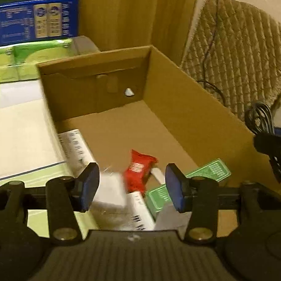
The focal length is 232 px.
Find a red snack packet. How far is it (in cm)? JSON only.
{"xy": [139, 169], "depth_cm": 32.6}
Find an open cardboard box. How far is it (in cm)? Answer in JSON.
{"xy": [194, 113], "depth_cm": 35.1}
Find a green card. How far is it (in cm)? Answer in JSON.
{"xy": [212, 170], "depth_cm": 28.5}
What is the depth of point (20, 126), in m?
0.393
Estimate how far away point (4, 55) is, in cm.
43.3
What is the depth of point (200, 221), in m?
0.067
